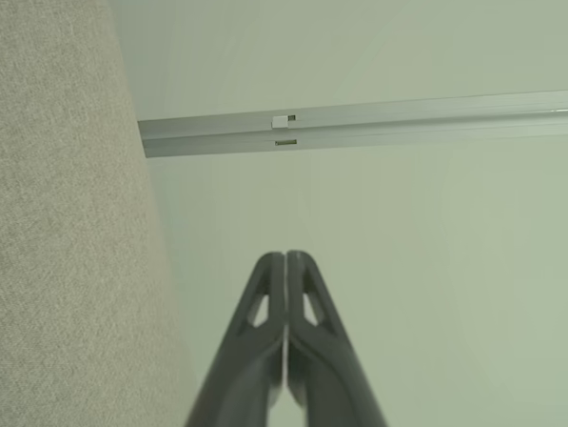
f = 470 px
Q1. Compute the depth of point (32,374) in camera coordinates.
Options: 21.8 cm | 89.9 cm | 56.0 cm | 34.9 cm
A1. 21.8 cm

Q2. Guess how far point (154,96) is from the lens.
Options: 105.8 cm | 71.3 cm
A2. 71.3 cm

Q3. How far away does point (33,254) sit from the point where this was shot?
Options: 93.1 cm | 22.6 cm | 45.8 cm
A3. 22.6 cm

Q4. From where the camera stands, is point (170,391) or point (327,228) closer?
Options: point (327,228) | point (170,391)
A4. point (170,391)

Q5. Find the depth of point (441,292).
Options: 190.6 cm | 88.2 cm | 40.8 cm
A5. 88.2 cm

Q6. Please determine how far apart point (388,357) and point (154,96) are.
Options: 20.3 cm | 37.1 cm | 67.7 cm | 123.8 cm
A6. 67.7 cm

